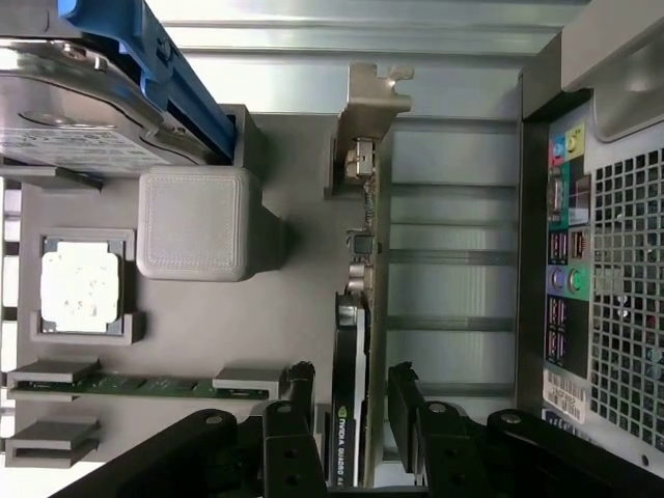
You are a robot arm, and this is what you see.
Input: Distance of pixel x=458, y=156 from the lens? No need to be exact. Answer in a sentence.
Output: It's roughly 10 in from the lens.
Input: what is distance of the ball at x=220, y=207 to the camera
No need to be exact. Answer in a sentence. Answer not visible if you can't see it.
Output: not visible
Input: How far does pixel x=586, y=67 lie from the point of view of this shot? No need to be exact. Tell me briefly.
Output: 7 in from the camera.
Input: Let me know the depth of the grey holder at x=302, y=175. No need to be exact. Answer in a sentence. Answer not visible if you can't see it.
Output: It's roughly 9 in from the lens.
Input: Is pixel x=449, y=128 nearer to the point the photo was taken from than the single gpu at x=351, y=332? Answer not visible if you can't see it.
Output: no
